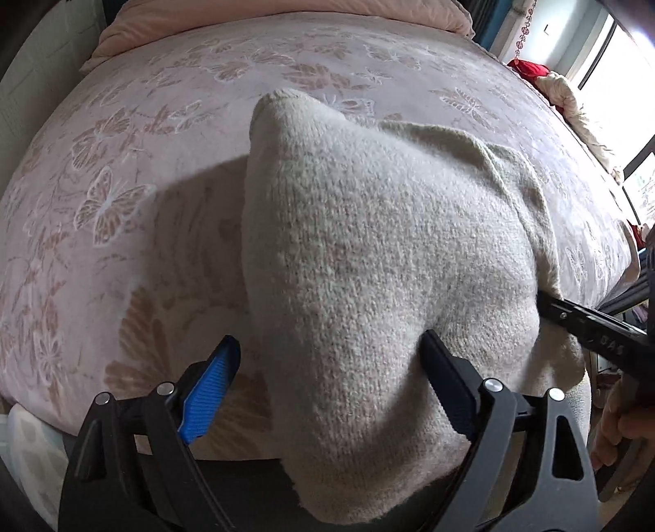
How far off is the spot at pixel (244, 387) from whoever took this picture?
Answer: 5.2 inches
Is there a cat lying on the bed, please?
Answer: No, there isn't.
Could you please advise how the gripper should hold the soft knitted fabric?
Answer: Gently pinch a folded edge.
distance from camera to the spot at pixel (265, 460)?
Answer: 4.5 inches
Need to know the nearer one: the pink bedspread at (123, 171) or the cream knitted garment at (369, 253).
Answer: The cream knitted garment
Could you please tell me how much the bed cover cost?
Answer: I'm sorry, but the photo can't tell me its price.
